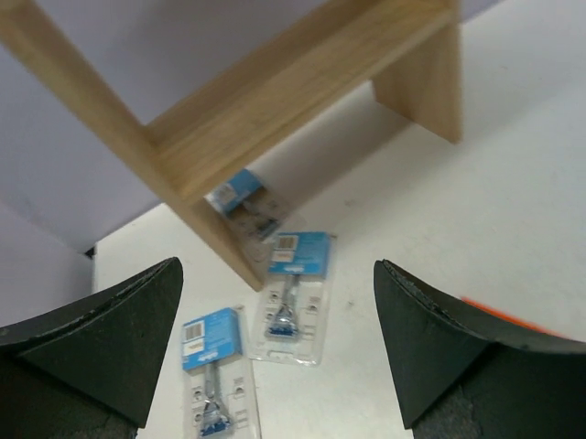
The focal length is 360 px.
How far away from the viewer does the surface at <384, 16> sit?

The camera is 444 millimeters from the surface at <384, 16>.

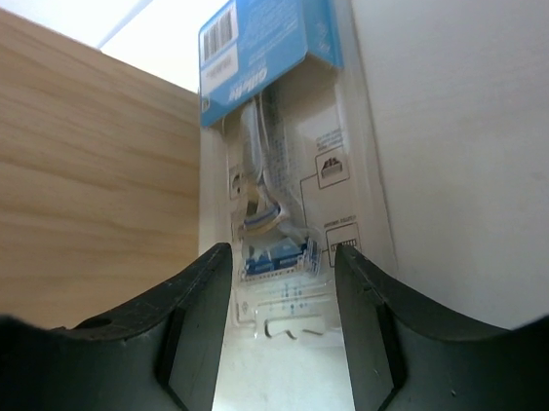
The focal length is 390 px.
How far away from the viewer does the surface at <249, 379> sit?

The camera is 181 millimeters from the surface at <249, 379>.

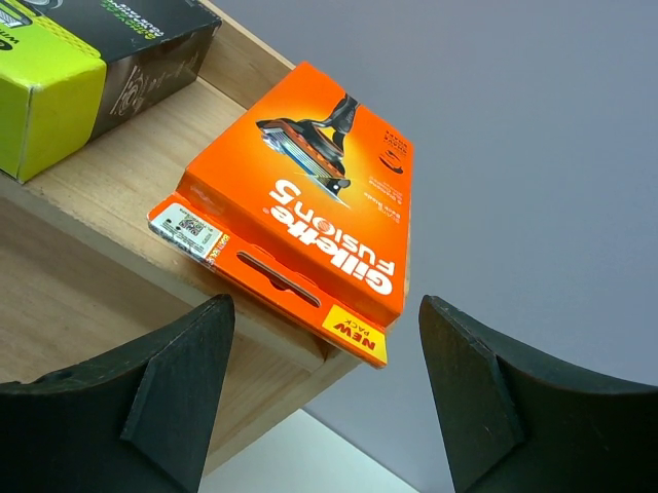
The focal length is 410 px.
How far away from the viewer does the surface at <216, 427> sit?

The camera is 347 millimeters from the surface at <216, 427>.

